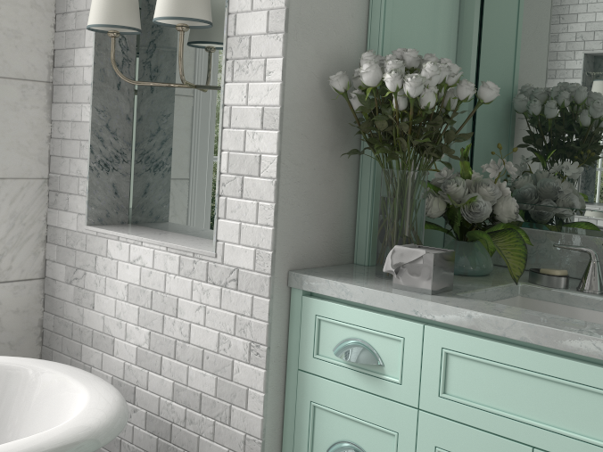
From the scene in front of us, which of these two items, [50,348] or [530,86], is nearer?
[530,86]

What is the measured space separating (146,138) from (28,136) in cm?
45

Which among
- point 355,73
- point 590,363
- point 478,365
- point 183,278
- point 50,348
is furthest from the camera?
point 50,348

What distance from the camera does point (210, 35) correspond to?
2.61 metres

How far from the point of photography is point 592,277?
220 centimetres

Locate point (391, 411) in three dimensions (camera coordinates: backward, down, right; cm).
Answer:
(-204, 47, 23)

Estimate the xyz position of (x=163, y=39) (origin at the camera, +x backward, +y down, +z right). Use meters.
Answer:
(-2.77, -0.67, -0.49)

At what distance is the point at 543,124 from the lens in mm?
2487

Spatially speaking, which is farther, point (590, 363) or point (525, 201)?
point (525, 201)

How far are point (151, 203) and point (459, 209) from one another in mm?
1143

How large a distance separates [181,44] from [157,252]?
2.20ft

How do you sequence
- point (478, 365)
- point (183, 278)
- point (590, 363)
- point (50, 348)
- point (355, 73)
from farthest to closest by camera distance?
point (50, 348), point (183, 278), point (355, 73), point (478, 365), point (590, 363)

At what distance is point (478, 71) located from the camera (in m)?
2.63

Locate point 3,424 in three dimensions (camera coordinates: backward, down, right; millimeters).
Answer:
(-2450, 614, -923)

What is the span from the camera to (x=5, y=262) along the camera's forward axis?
2901 millimetres

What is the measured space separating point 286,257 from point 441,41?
929mm

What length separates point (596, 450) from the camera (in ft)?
5.55

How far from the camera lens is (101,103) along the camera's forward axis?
2794mm

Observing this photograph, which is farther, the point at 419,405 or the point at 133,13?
the point at 133,13

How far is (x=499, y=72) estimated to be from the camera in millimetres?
2577

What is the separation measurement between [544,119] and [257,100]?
92 centimetres

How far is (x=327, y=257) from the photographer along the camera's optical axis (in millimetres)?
2378

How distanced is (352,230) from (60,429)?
102cm
